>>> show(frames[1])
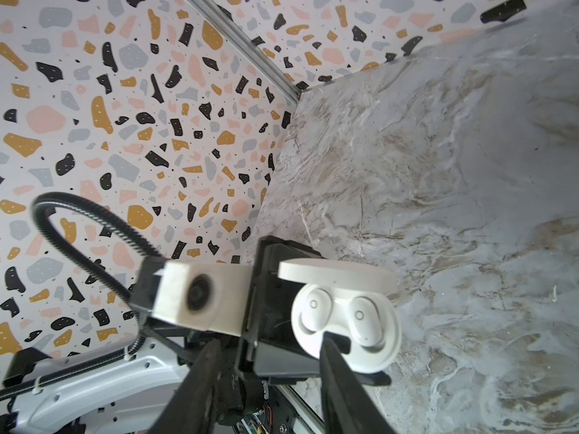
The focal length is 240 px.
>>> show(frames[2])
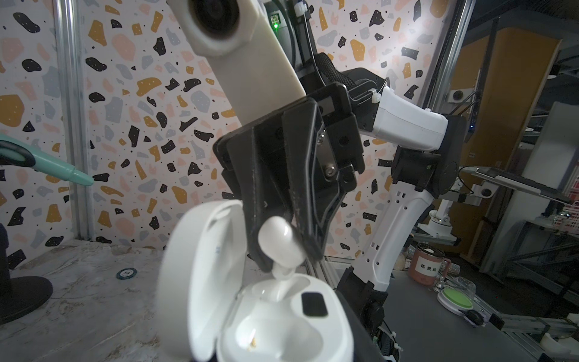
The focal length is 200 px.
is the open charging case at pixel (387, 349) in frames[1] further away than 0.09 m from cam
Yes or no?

Yes.

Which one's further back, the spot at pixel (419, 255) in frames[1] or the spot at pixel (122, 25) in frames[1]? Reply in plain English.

The spot at pixel (122, 25) in frames[1] is further away.

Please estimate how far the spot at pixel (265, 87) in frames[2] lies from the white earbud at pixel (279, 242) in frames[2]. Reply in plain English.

About 0.095 m, straight-line.

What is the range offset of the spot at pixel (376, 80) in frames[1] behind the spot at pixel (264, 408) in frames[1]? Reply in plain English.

0.104 m.

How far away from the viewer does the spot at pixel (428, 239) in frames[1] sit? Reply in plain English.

The depth is 0.419 m.

